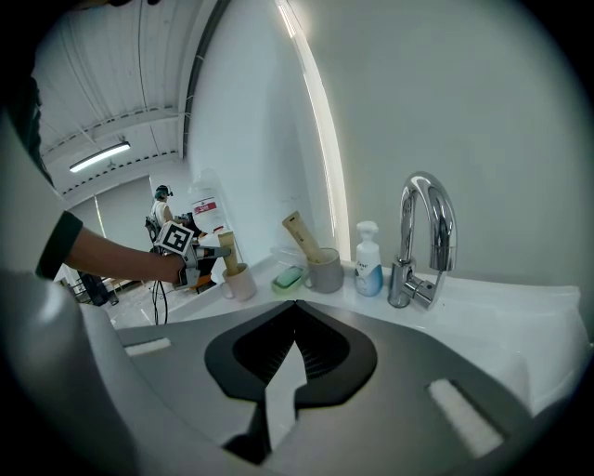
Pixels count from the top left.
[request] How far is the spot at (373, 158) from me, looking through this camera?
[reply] That's 36.5 centimeters.
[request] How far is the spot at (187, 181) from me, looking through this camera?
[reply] That's 311.2 centimeters.
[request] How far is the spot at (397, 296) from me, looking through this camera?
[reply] That's 23.0 centimeters.
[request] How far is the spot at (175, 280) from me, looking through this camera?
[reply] That's 27.1 centimeters.
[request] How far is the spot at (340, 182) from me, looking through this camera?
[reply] That's 47.4 centimeters.
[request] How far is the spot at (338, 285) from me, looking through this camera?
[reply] That's 33.2 centimeters.
